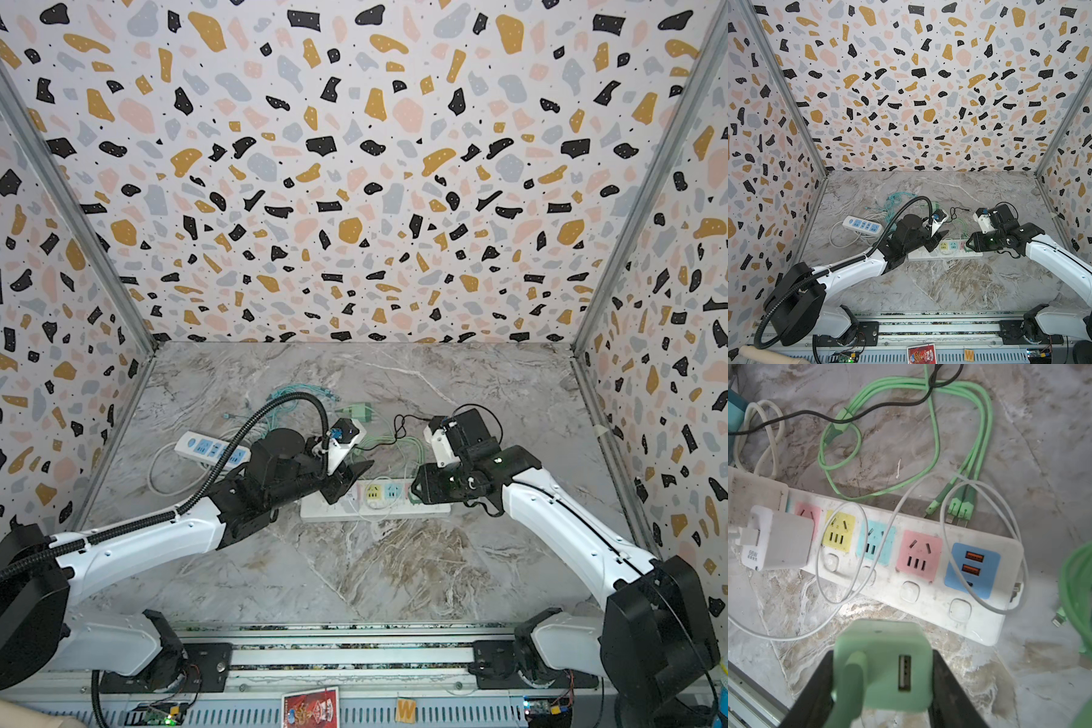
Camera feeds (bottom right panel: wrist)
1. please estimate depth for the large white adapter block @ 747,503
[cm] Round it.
17 cm.
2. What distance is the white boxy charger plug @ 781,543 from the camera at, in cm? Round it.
17 cm.
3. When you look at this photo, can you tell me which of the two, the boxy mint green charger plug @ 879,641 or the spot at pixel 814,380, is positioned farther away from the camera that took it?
The spot at pixel 814,380.
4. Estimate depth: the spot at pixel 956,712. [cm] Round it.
6 cm.
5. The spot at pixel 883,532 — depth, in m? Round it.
0.18 m.
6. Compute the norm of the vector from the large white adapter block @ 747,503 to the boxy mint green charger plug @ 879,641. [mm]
177 mm.
